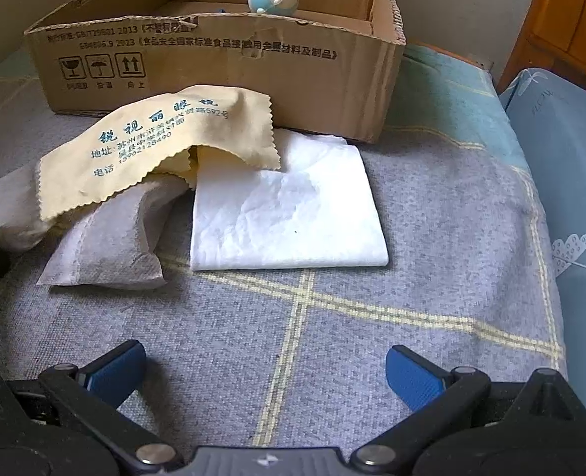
Which is at a greater distance from the camera, the spot at pixel column 540, row 151 or the spot at pixel column 194, row 55?
Answer: the spot at pixel column 540, row 151
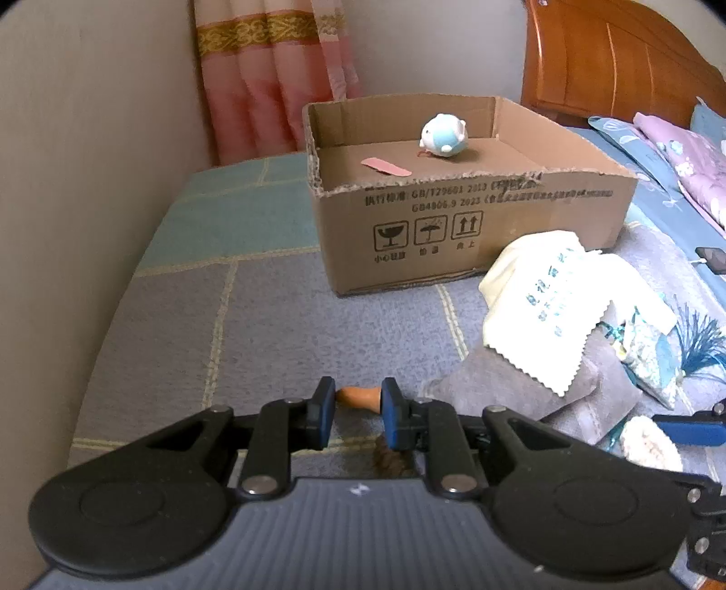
Which is at a greater distance from the camera, the spot at pixel column 600, row 152 or the spot at pixel column 428, row 433?
Answer: the spot at pixel column 600, row 152
